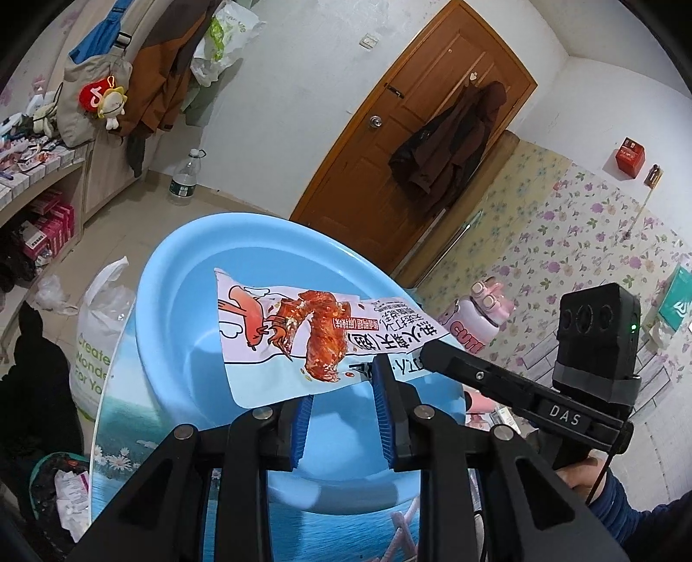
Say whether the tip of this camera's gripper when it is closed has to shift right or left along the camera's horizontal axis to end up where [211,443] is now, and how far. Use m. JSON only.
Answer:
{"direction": "left", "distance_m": 0.041}

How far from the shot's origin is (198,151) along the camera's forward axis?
1.136 meters

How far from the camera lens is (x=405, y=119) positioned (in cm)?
132.3

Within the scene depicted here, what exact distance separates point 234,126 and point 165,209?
59.7 centimetres

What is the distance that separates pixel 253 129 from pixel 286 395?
5.136ft

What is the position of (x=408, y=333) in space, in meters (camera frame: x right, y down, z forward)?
(0.041, 0.026, 0.169)

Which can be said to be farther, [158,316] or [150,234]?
[150,234]

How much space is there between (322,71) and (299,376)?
62.03 inches

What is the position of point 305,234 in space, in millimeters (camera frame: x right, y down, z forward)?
(-42, -61, 272)

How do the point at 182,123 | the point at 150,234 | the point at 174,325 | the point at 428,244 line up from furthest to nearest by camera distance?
1. the point at 428,244
2. the point at 182,123
3. the point at 150,234
4. the point at 174,325

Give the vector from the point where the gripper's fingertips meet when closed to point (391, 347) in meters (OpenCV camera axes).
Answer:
(0.027, -0.003, 0.021)

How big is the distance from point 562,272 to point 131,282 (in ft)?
6.259

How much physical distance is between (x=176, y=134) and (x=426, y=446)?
171.7cm

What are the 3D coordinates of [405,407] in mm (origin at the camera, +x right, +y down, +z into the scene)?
(21, 40, 84)

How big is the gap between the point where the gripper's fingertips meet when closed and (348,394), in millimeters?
135

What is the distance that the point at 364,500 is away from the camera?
0.295 ft

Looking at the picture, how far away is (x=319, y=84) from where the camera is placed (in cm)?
112.2

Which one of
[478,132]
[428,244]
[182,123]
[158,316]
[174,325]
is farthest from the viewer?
[428,244]

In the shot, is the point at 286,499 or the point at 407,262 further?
the point at 407,262

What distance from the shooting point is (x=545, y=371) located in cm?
95.3

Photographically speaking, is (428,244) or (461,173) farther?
(428,244)

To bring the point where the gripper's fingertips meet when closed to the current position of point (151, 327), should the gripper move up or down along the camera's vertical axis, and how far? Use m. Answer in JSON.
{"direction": "up", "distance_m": 0.019}

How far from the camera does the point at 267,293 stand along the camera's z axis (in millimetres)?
123

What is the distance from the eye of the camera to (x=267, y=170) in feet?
4.647

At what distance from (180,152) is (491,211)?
1.974 metres

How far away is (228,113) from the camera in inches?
44.13

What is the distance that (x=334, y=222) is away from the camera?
1.718 meters
